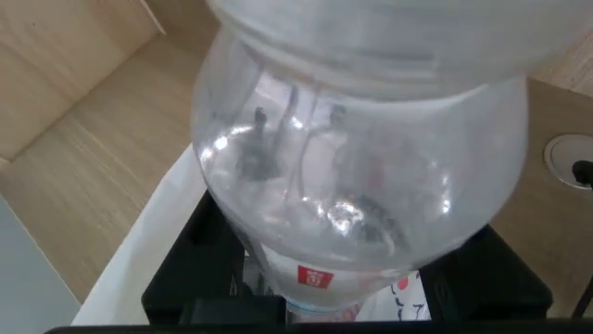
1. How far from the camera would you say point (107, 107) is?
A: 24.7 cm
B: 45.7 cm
B
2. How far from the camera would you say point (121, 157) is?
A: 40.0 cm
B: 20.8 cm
A
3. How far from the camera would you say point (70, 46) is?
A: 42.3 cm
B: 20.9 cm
A
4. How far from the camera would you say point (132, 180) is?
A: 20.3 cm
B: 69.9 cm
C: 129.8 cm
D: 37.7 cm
D
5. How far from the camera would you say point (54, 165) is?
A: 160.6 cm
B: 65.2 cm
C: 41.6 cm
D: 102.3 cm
C
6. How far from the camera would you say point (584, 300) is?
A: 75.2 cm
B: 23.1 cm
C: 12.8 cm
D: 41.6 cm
B
